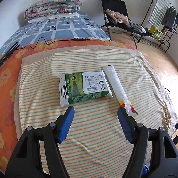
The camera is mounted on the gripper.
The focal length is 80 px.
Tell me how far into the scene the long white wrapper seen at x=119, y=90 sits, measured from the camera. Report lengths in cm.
23.7
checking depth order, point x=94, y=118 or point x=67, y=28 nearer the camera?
point x=94, y=118
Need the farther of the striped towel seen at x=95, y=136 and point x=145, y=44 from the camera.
point x=145, y=44
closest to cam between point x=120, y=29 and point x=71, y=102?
point x=71, y=102
